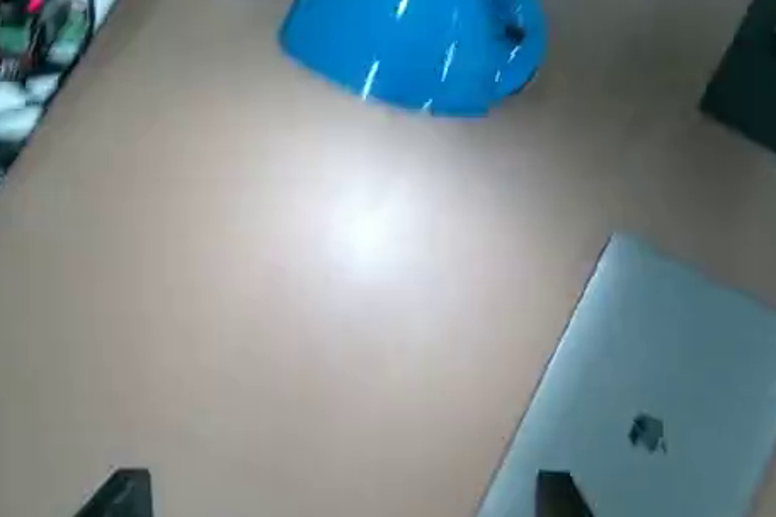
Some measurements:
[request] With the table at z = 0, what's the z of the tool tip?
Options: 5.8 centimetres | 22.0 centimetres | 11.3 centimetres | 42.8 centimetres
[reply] 42.8 centimetres
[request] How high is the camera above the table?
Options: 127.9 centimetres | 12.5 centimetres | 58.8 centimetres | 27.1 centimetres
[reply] 58.8 centimetres
